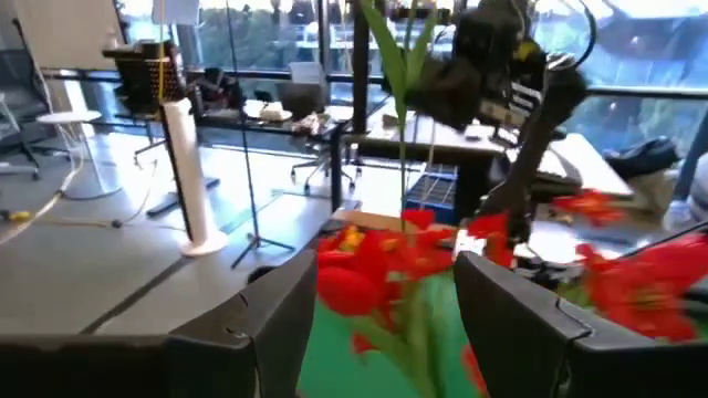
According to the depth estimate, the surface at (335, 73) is 336 centimetres from the camera.
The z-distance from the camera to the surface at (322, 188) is 322 centimetres.
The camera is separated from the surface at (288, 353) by 7 centimetres.
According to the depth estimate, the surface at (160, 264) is 219 centimetres from the camera.
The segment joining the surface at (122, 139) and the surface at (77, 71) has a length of 82 centimetres.
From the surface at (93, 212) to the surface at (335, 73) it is 235 centimetres.
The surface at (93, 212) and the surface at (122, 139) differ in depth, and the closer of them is the surface at (93, 212).
